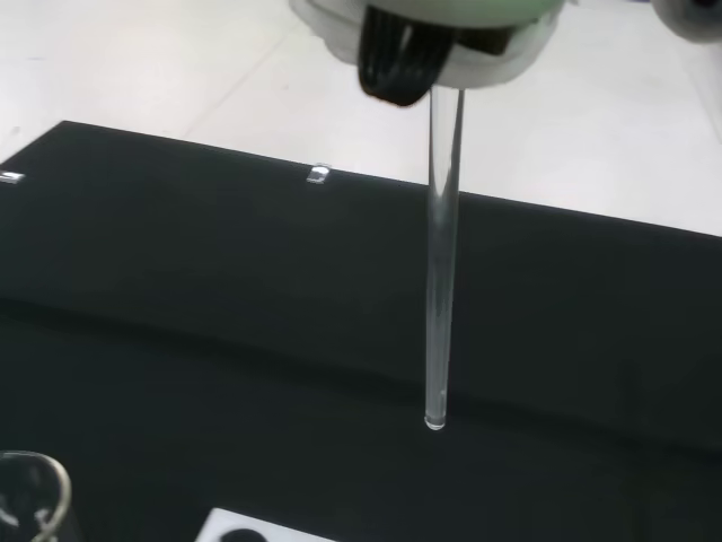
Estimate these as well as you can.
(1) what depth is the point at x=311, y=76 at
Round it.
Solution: 298 cm
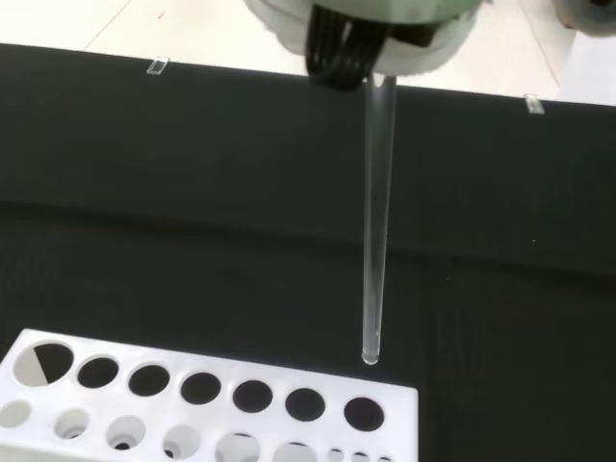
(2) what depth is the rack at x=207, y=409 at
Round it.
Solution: 31 cm
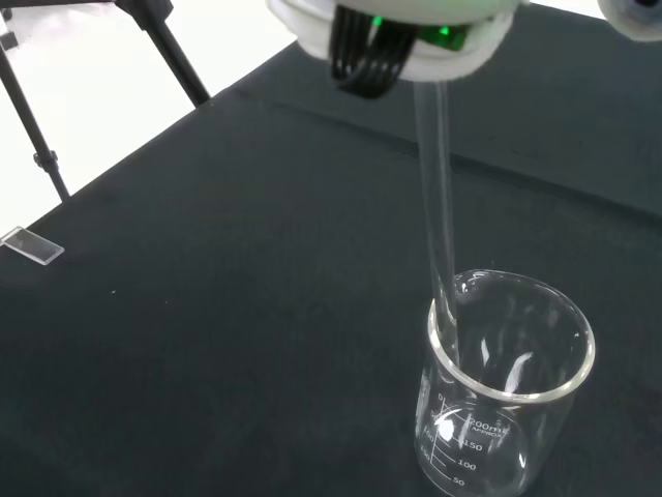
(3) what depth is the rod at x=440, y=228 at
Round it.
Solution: 44 cm
